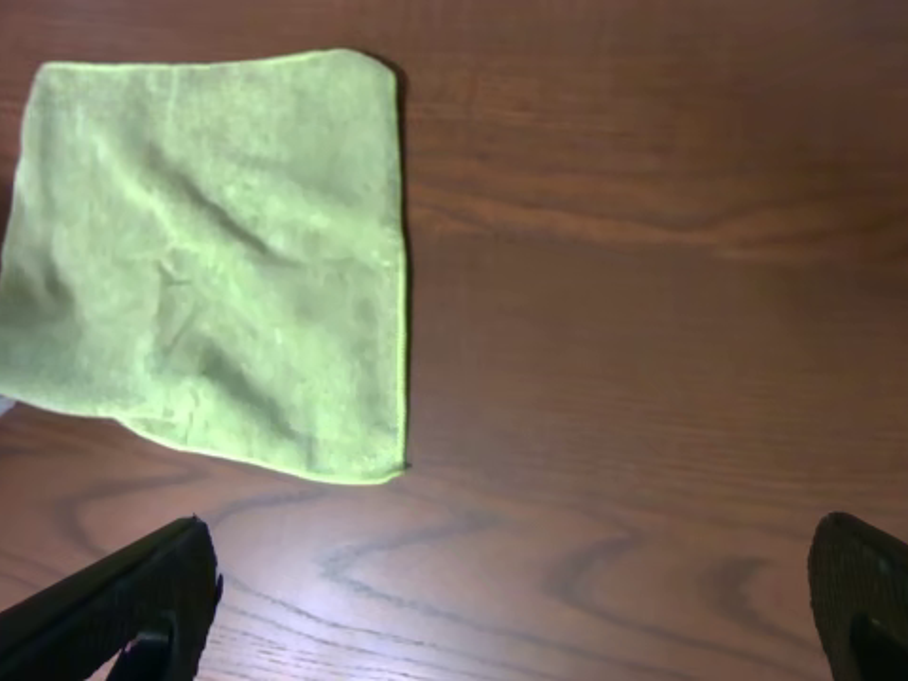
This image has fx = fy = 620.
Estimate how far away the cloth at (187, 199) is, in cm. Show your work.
True size ≈ 27.7 cm
Edge pixels: (184, 448), (190, 64)
Size in pixels = √((190 − 184)² + (448 − 64)²) = 384 px
Depth = focal length × true size / size in pixels = 620 × 27.7 / 384 = 44.7 cm
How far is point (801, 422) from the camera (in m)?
0.366
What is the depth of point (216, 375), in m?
0.410
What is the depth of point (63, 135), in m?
0.450
